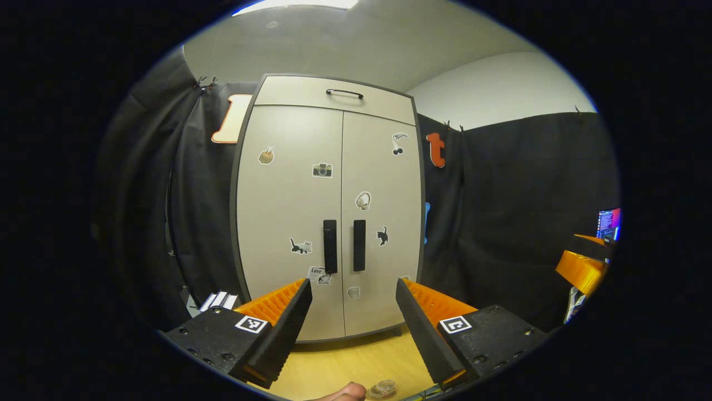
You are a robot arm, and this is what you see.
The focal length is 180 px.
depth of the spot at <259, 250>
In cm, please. I'd estimate 34.2 cm.
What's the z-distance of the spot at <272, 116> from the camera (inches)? The spot at <272, 116> sits about 14.0 in away.
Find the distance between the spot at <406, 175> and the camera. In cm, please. Maybe 47.7 cm.
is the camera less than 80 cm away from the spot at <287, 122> Yes.
